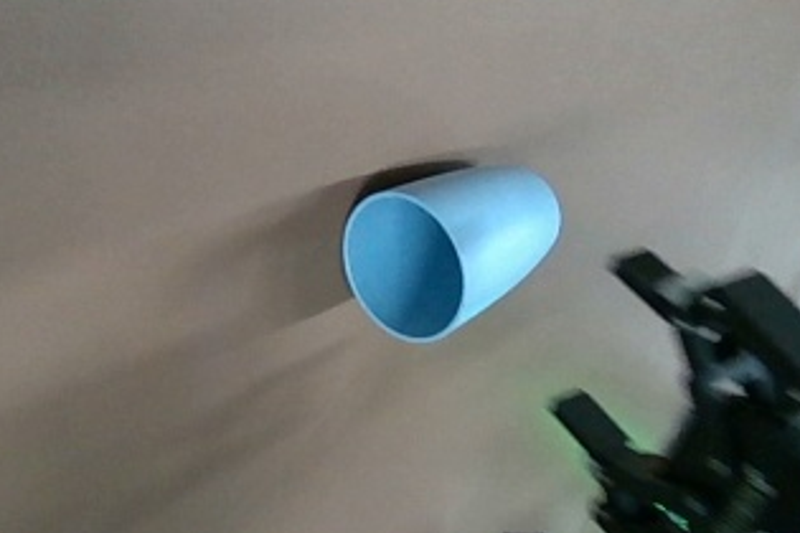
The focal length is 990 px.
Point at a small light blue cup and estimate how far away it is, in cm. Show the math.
Pixel: (443, 280)
Endpoints: (349, 283), (561, 221)
Size in pixels = √((561 − 349)² + (283 − 221)²) = 221 px
True size ≈ 12.4 cm
Depth = focal length × true size ÷ size in pixels = 990 × 12.4 ÷ 221 = 55.5 cm
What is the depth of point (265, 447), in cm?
54.7
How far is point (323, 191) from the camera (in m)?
0.484
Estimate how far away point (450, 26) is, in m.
0.490
